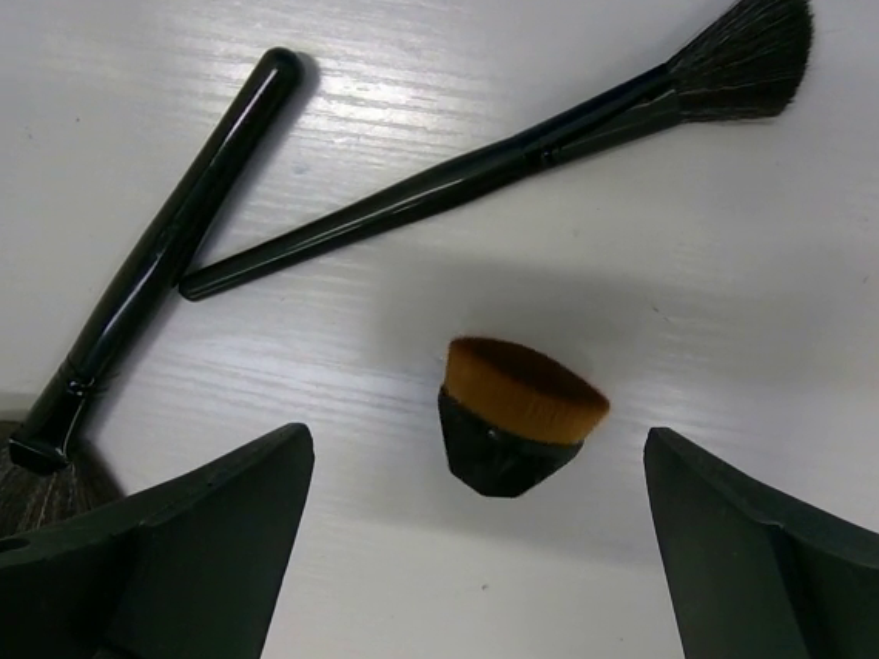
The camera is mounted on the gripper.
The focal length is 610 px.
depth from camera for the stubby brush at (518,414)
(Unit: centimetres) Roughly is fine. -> 16
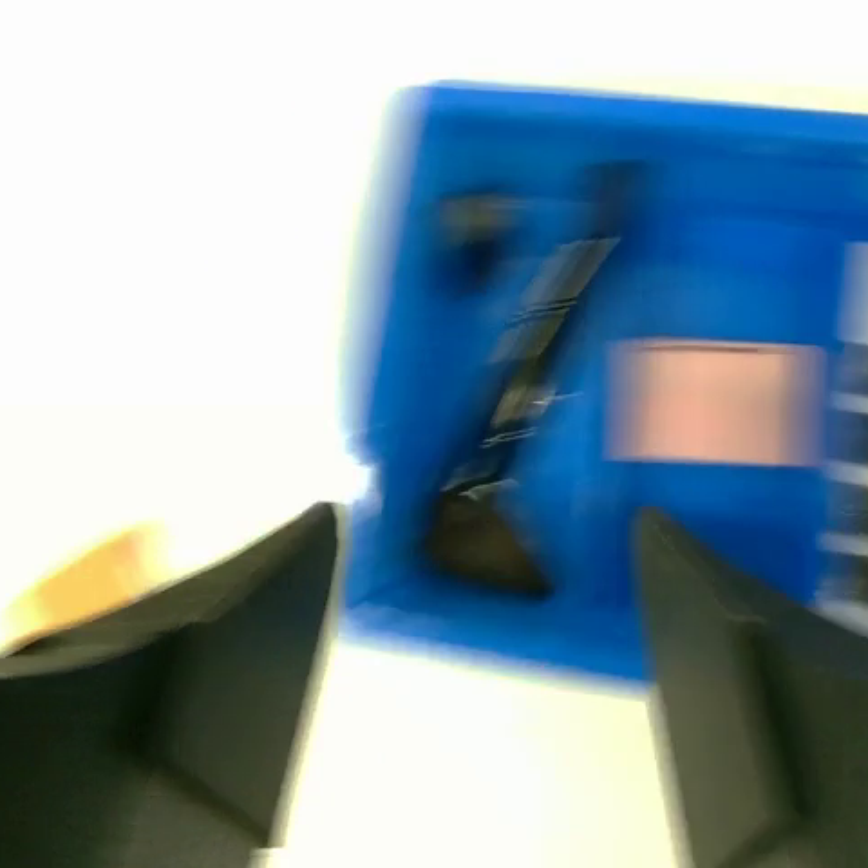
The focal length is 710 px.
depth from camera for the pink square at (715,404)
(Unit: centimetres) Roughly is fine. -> 31
